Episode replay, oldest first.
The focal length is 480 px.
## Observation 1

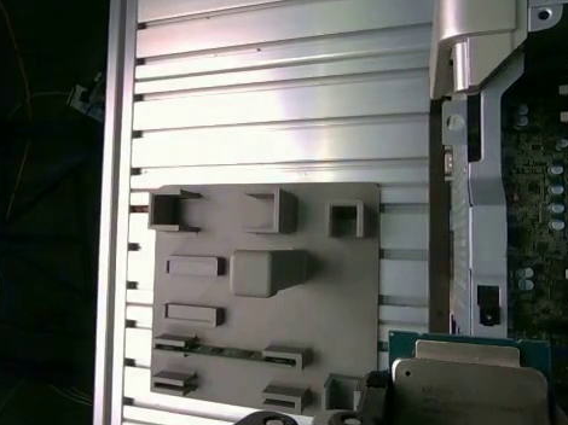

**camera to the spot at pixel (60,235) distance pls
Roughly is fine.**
1.39 m

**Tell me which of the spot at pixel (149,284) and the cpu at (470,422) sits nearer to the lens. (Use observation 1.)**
the cpu at (470,422)

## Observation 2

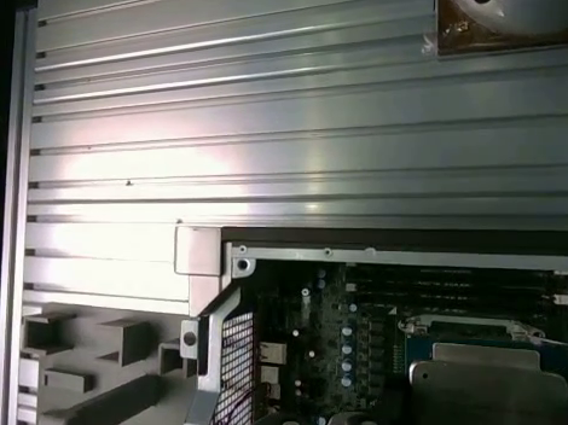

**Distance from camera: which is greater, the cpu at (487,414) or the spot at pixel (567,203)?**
the spot at pixel (567,203)

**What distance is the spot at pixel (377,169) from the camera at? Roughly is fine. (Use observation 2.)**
0.40 m

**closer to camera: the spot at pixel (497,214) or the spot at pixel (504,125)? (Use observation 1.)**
the spot at pixel (497,214)

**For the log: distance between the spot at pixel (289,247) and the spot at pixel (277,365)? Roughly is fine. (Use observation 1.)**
0.10 m

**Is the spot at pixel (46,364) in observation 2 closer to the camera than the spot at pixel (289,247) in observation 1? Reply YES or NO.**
NO

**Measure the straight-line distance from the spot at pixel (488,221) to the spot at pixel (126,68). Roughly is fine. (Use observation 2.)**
0.37 m

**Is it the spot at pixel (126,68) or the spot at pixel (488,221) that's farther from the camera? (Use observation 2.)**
the spot at pixel (126,68)

